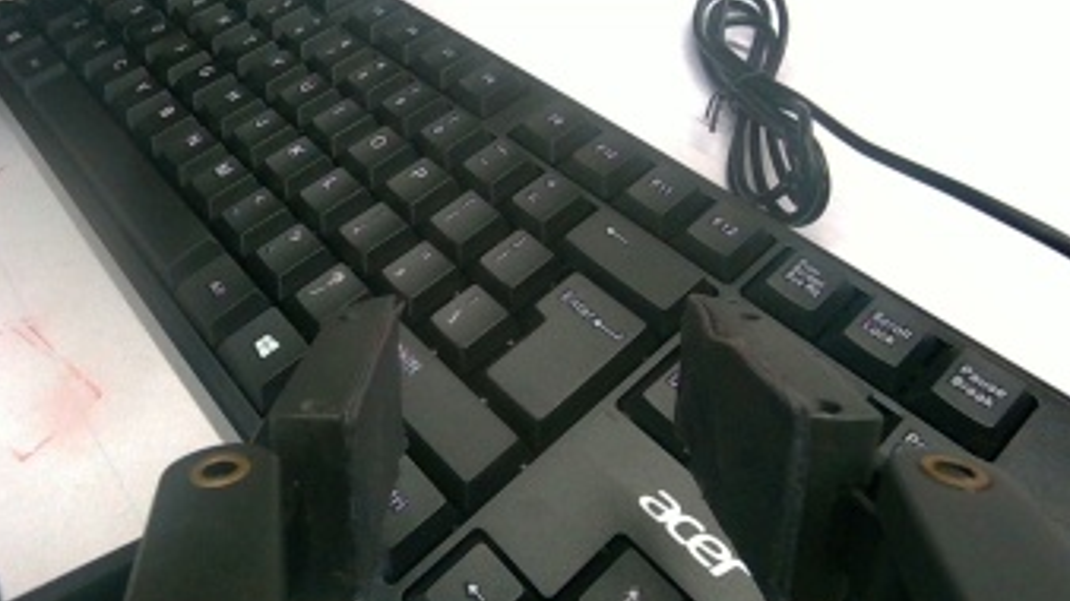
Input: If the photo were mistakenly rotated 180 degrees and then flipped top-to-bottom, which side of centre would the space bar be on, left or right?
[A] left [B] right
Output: [B] right
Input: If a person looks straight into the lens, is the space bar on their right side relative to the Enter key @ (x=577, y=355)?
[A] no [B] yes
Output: [B] yes
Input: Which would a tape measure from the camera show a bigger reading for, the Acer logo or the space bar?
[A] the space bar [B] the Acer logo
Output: [A] the space bar
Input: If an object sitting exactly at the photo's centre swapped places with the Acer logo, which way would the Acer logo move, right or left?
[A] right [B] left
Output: [B] left
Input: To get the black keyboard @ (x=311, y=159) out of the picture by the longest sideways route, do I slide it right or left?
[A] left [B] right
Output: [B] right
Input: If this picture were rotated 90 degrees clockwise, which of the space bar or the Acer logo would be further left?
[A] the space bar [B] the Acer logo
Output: [B] the Acer logo
